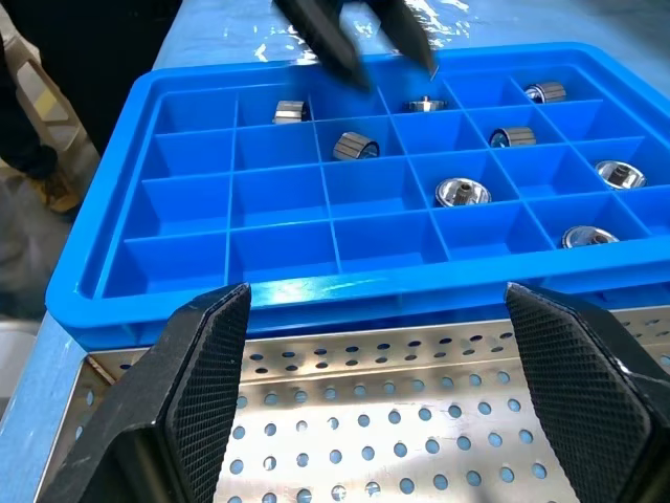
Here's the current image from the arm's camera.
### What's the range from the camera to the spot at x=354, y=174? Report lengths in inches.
10.1 in

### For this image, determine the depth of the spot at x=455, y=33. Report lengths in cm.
48.9 cm

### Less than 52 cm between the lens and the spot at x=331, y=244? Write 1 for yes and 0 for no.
1

